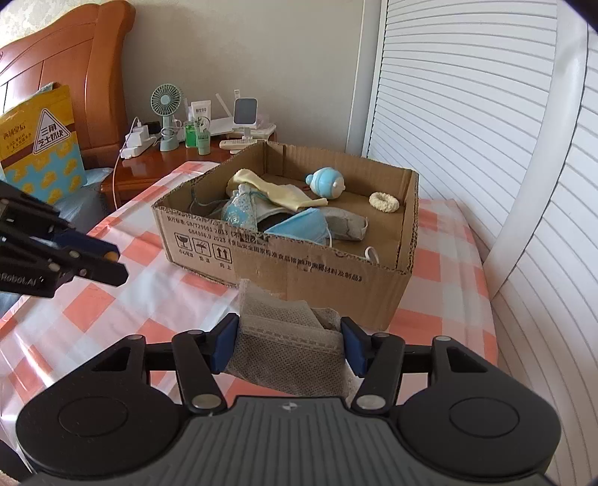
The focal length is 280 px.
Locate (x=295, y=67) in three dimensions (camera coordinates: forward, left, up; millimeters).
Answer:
(781, -12, 634)

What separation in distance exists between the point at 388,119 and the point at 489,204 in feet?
1.603

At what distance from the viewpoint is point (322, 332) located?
134 millimetres

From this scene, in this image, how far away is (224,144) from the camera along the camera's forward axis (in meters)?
0.692

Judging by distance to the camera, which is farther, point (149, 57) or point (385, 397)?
point (149, 57)

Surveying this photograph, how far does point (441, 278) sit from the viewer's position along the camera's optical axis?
0.293m

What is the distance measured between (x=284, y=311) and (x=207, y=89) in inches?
36.96

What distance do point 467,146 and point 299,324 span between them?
0.462m

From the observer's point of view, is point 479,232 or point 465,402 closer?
point 465,402

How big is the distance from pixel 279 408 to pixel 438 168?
0.584 m

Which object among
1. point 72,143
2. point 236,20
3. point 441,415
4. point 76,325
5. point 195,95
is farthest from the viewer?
point 195,95

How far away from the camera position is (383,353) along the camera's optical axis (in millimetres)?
88

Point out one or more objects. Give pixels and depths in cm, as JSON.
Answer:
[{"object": "checked tablecloth", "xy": [112, 310], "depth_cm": 24.4}]

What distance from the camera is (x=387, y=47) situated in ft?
2.115

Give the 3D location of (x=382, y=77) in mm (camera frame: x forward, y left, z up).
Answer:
(724, -291, 571)

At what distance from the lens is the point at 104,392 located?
53 millimetres

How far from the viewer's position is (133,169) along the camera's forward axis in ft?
2.104

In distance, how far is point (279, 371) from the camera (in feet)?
0.427
